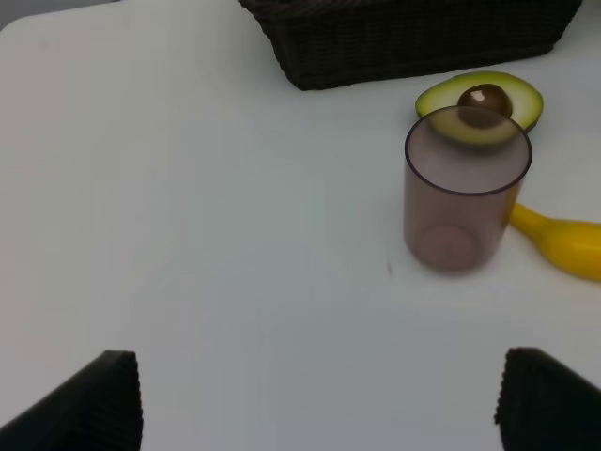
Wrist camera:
How far back from the lens is pixel [207, 256]? [inches] 15.4 inches
What's the depth to pixel [529, 234]? [inches] 14.8 inches
Which of pixel [592, 354] or pixel [142, 167] is the shorter distance from the camera? Pixel [592, 354]
What's the camera's distance to pixel [251, 20]? [inches] 21.3 inches
Give the depth of pixel [413, 155] relative to the camera. [inches] 12.8 inches
